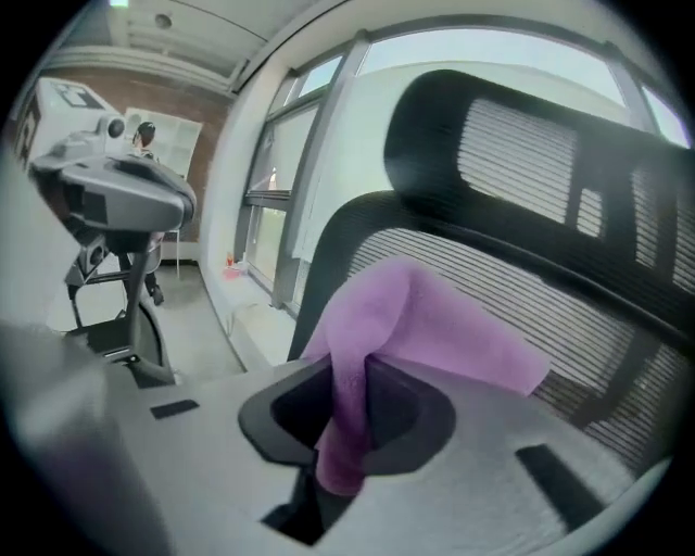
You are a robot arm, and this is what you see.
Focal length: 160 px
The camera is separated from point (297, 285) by 1.05 meters.
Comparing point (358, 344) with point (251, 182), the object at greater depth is point (251, 182).
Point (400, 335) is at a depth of 0.10 meters.
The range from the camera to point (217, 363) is 0.85 meters.
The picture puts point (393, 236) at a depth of 0.17 meters.
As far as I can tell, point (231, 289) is 1.04 meters from the camera.
